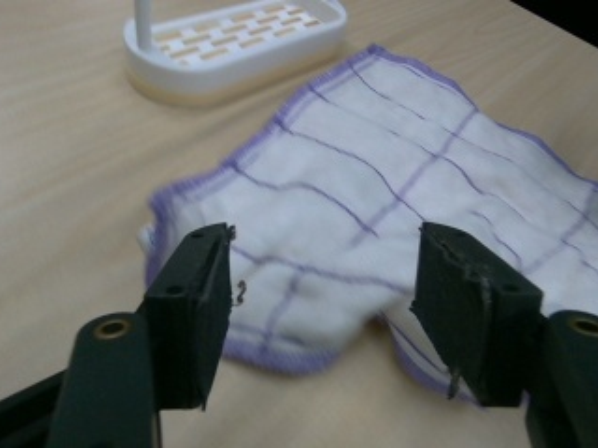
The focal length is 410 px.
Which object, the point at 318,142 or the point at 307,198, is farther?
the point at 318,142

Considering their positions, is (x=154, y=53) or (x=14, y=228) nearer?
(x=14, y=228)

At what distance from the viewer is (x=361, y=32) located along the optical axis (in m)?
0.339

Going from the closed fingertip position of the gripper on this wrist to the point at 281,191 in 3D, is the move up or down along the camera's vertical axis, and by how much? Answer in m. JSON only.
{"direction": "up", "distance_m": 0.025}

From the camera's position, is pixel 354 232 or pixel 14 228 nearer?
pixel 14 228

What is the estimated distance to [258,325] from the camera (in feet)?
0.537

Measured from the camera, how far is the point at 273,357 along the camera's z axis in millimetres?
157

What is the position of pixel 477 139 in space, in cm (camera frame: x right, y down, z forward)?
(12.4, -5.9, 28.2)

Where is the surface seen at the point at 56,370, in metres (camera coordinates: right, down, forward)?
(-0.083, 0.050, 0.137)

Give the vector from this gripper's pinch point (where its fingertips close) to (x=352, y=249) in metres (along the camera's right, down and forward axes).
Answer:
(0.018, 0.005, 0.085)

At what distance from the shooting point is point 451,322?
0.274 feet

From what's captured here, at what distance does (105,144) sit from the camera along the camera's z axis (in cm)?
20.3

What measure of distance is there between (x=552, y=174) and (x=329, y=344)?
201 mm

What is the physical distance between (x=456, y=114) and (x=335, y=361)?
214 mm

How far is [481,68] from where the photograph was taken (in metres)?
0.350

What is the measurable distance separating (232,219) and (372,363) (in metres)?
0.090

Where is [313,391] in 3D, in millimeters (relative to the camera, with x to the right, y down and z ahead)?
(5, 63, 153)

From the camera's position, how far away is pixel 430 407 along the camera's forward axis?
0.160m

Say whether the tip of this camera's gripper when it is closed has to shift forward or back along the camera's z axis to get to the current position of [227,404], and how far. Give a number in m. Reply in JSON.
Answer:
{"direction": "forward", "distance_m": 0.030}

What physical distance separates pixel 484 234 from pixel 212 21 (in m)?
0.220

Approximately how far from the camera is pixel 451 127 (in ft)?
0.931

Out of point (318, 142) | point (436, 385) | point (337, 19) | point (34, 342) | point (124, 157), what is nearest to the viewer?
point (34, 342)

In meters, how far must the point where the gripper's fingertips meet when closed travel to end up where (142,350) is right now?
0.063

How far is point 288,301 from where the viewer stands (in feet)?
0.570

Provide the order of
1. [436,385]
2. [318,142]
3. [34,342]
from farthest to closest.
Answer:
[318,142] → [436,385] → [34,342]

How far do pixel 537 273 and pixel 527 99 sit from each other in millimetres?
188
